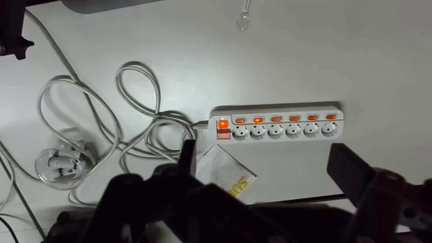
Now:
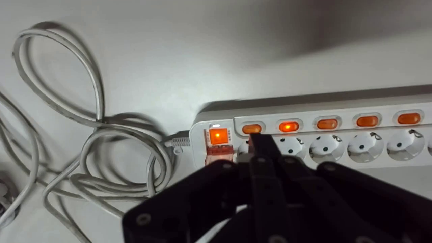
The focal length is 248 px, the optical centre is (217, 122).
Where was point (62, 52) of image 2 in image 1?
[140, 77]
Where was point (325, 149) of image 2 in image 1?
[275, 131]
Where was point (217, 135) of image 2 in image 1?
[222, 123]
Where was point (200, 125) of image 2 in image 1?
[214, 118]
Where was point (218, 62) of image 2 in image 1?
[223, 86]
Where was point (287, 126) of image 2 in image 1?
[257, 119]
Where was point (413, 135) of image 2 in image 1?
[316, 125]
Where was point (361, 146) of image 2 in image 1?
[293, 130]
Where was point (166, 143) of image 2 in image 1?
[193, 127]
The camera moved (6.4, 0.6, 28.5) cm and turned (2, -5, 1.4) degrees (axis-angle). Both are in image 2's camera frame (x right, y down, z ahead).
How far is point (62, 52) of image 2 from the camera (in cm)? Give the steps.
In image 1: (140, 77)
Lens distortion: small
Corrected for the turn = (140, 77) rotated by (-2, 5, -1.4) degrees = (163, 88)
Parallax in x = 163 - 62 = 101 px
Pixels from centre = 163 - 217 = -54 px
Depth = (focal length * move right - pixels from centre * move ahead) / parallax = (248 * 6.4 - (-54) * 28.5) / 101 = (1587.2 - (-1539)) / 101 = 3126.2 / 101 = 31.0 cm
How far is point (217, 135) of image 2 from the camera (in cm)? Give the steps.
In image 1: (222, 123)
Lens distortion: small
Corrected for the turn = (222, 123) rotated by (-2, 5, -1.4) degrees = (244, 131)
Parallax in x = 244 - 217 = 27 px
Pixels from centre = 244 - 217 = 27 px
Depth = (focal length * move right - pixels from centre * move ahead) / parallax = (248 * 6.4 - 27 * 28.5) / 27 = (1587.2 - 769.5) / 27 = 817.7 / 27 = 30.3 cm
